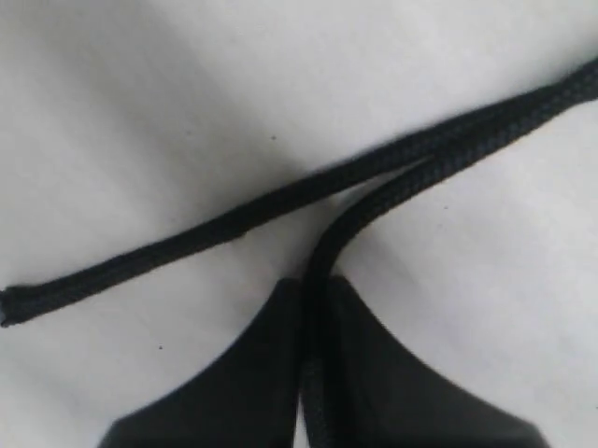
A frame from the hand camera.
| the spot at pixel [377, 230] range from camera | 118 mm. |
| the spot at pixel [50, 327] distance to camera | 121 mm. |
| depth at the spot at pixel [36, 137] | 109 mm. |
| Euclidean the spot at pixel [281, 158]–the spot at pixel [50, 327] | 75 mm. |
